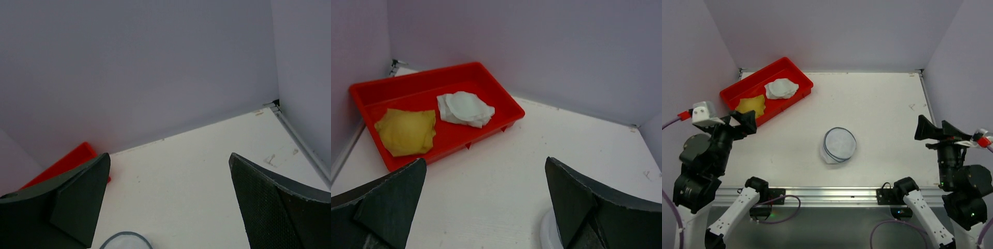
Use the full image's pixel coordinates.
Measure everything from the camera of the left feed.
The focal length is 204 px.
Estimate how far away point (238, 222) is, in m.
0.501
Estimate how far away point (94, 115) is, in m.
0.877
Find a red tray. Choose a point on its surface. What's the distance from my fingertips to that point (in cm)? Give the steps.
Where the fingertips would meet: pixel (167, 152), depth ~ 14.9 cm
Red tray: pixel (67, 158), depth ~ 93.9 cm
Ahead = object depth - fingertip depth = 93.9 - 14.9 = 79.0 cm
Right of the fingertips ~ -47.3 cm
Down from the fingertips ~ 12.4 cm
Straight-line distance = sqrt(ahead**2 + right**2 + down**2) = sqrt(79.0**2 + (-47.3)**2 + 12.4**2) = 92.9 cm
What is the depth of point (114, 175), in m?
0.821
